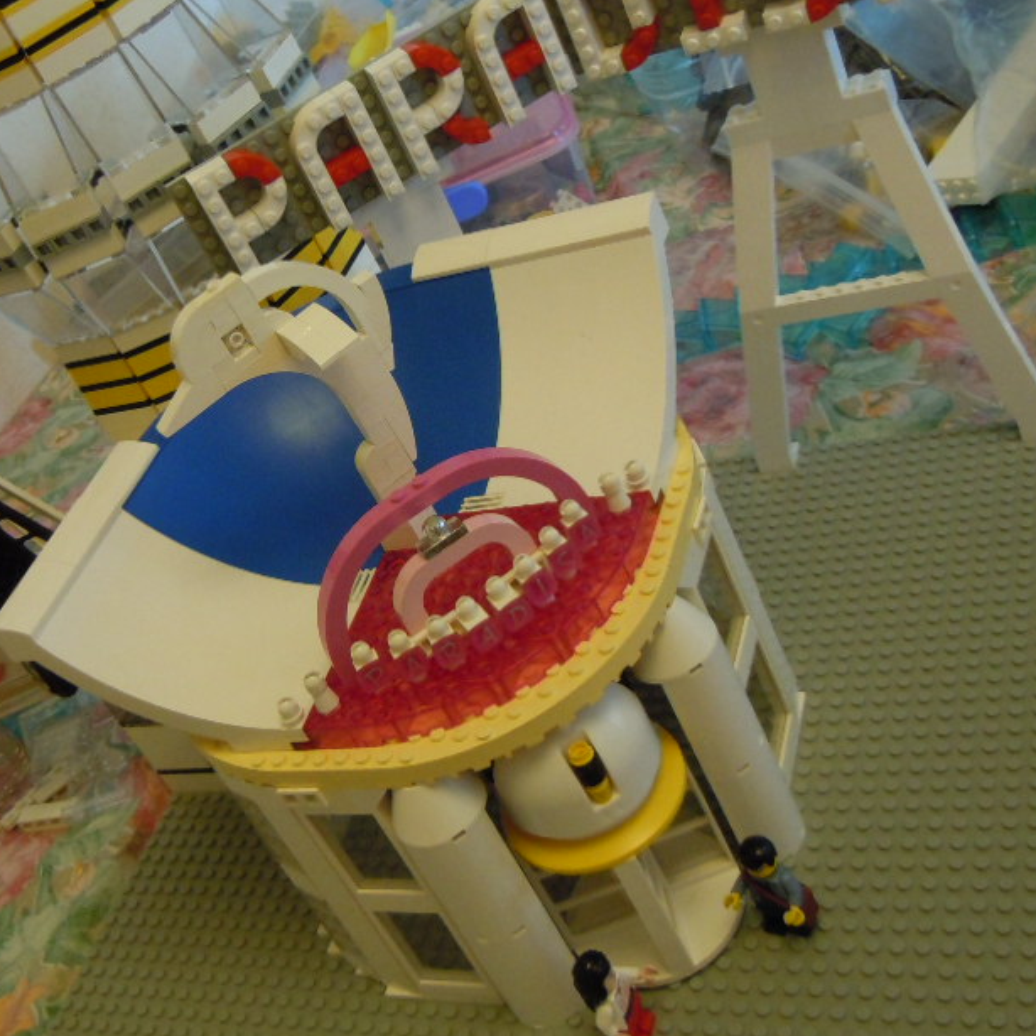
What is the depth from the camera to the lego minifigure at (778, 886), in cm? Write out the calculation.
Edge pixels: (738, 843), (813, 934)
True span across the line of sight: about 3.8 cm
Span in pixels = sqrt((813 - 738)^2 + (934 - 843)^2) = 118 px
Focal length: about 1500 px
Distance = focal length * true span / span in pixels = 1500 * 3.8 / 118 = 48.3 cm
